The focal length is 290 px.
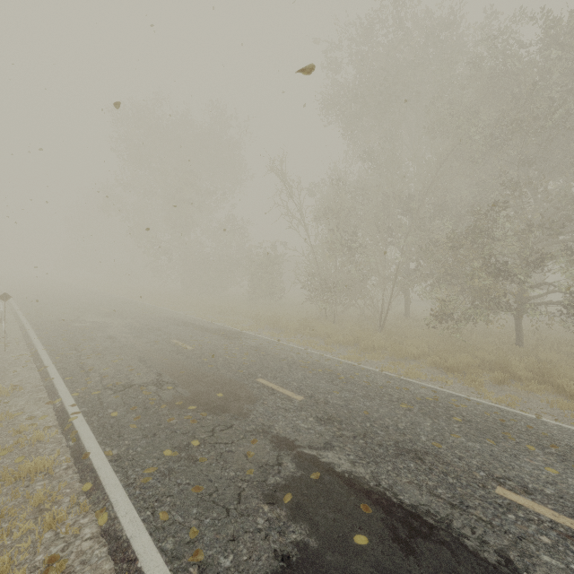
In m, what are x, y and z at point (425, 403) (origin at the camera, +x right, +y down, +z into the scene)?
(3.15, 2.64, 6.53)

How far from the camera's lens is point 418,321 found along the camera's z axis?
19.2 m

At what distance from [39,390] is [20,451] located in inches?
99.5

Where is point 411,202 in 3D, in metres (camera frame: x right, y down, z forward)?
(6.79, -4.63, 15.68)

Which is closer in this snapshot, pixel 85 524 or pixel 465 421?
pixel 85 524

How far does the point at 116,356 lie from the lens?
8.70m

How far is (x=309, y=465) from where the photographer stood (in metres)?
4.15

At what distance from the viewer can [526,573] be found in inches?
108

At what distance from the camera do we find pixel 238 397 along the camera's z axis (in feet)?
20.4

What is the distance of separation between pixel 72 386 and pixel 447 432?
316 inches

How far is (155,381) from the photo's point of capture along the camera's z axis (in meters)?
6.94

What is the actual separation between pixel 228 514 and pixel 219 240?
30.3 meters

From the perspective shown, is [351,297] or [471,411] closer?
[471,411]

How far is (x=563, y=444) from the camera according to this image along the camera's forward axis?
16.8 ft

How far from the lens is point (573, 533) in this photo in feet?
10.5

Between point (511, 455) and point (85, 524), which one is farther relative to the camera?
point (511, 455)

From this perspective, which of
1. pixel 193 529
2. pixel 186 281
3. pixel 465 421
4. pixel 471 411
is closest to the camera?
pixel 193 529

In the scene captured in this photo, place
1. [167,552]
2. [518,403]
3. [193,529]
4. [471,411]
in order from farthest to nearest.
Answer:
[518,403]
[471,411]
[193,529]
[167,552]

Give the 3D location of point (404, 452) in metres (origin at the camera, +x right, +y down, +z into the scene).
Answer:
(1.85, 2.62, 4.55)

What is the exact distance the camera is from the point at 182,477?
388 cm

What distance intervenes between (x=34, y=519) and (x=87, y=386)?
12.2 ft

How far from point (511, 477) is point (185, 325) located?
12.8m
